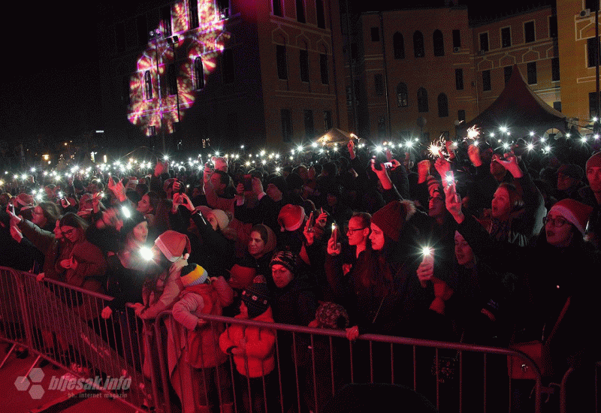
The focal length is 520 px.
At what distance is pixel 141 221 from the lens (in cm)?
565

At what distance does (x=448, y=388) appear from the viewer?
3.54m

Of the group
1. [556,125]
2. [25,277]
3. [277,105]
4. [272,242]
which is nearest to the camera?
[272,242]

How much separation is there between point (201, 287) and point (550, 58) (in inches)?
1890

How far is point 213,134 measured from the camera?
35.9 metres

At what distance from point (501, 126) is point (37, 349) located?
17183 millimetres

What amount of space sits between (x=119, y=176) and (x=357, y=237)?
1205cm

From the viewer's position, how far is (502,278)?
382cm

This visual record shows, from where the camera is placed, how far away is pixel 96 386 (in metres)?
5.19

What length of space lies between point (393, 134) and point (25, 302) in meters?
42.3

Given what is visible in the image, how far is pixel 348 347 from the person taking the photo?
150 inches

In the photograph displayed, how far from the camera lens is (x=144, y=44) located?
40.0 meters

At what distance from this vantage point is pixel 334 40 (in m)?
38.5

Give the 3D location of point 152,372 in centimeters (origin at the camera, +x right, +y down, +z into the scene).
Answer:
(-125, 140, 439)

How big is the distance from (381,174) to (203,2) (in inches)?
1263

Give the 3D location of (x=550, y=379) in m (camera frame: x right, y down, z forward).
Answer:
(1.51, 1.05, 3.13)

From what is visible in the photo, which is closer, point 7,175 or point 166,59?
point 7,175

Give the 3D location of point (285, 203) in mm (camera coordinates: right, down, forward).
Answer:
(-221, -49, 7465)

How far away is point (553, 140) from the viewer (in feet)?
44.2

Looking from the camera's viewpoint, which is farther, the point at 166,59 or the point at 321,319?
the point at 166,59

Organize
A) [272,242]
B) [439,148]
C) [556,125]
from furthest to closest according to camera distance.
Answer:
[556,125]
[439,148]
[272,242]

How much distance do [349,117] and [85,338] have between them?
1735 inches
